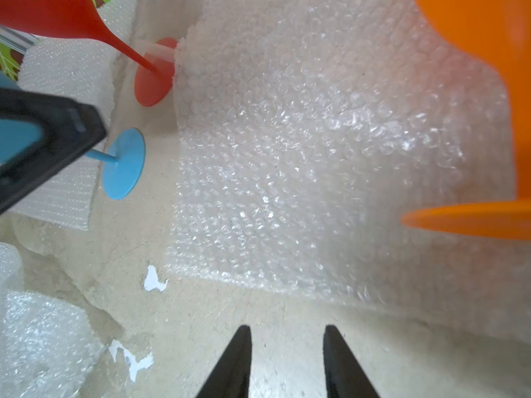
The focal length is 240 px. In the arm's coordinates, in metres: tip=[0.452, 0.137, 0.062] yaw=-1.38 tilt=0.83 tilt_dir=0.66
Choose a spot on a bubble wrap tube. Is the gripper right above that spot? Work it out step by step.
Bubble wrap tube: pixel (25, 349)
Going straight down, the gripper lands at: (323, 318)
Gap right in the picture ≈ -0.334 m
Gap up in the picture ≈ -0.054 m
Picture right, in the arm's axes = (cos(yaw), sin(yaw)) = (cos(-1.38), sin(-1.38)) = (0.190, -0.982)
Picture up, in the arm's axes = (-sin(yaw), cos(yaw)) = (0.982, 0.190)
Move = gap right * picture right + gap up * picture up = -0.334 * (0.190, -0.982) + (-0.054) * (0.982, 0.190) = (-0.116, 0.318) m
Goal = tip + move = (0.452, 0.137) + (-0.116, 0.318) = (0.336, 0.455) m
Length of the move = sqrt((-0.116)^2 + 0.318^2) = 0.338 m
Lined up (within 0.02 m)? 0.338 >= 0.02, so no
